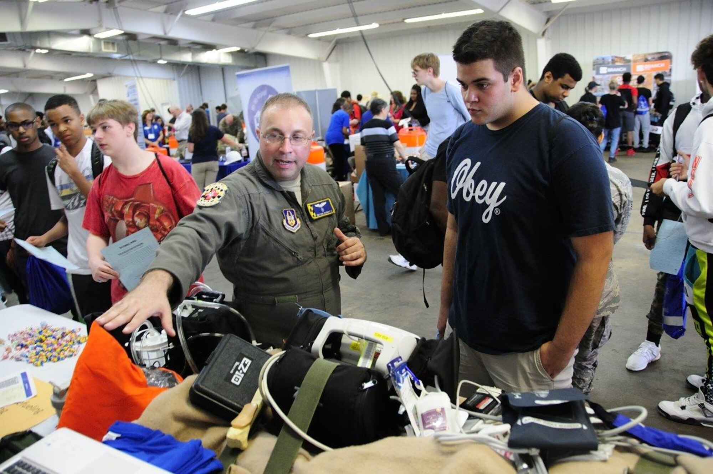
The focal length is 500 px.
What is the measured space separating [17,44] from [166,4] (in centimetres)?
370

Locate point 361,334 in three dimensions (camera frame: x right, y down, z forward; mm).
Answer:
(11, 203, 1034)

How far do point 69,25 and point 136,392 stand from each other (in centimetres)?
1092

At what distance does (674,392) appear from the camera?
2535 mm

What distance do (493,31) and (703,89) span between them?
53.4 inches

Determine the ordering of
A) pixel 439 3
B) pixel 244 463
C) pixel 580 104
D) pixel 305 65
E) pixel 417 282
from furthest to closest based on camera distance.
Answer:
1. pixel 305 65
2. pixel 439 3
3. pixel 417 282
4. pixel 580 104
5. pixel 244 463

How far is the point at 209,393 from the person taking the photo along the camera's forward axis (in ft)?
2.91

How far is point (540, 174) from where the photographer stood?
123 cm

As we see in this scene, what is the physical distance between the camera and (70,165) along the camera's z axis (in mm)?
2334

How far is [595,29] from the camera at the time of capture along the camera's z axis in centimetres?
1198

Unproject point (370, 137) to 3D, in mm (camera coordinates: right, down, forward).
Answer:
(151, -1040, 5230)

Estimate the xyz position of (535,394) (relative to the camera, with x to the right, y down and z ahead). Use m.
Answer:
(0.29, 0.26, 0.81)

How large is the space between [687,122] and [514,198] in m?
1.56

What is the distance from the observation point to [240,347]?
1.02m

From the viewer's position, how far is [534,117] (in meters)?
1.27

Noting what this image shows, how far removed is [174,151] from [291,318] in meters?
9.79

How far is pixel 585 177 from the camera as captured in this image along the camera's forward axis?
1176 millimetres

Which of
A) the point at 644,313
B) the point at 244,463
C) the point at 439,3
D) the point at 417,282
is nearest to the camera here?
the point at 244,463

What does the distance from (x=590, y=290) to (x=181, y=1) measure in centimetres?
1171

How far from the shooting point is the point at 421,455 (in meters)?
0.71

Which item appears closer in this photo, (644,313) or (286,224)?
(286,224)

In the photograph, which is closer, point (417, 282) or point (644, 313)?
point (644, 313)

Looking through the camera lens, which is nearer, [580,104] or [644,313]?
[580,104]
